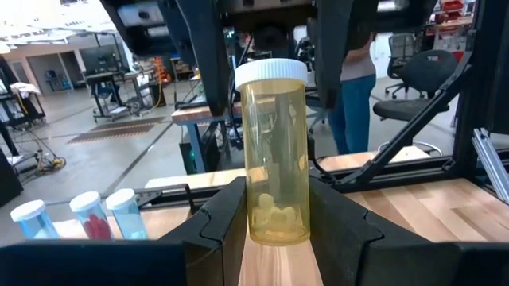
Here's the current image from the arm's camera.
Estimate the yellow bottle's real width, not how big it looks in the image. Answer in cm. 2.4 cm wide.
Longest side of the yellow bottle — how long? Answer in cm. Probably 6.6 cm.
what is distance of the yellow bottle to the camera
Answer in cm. About 9.3 cm.
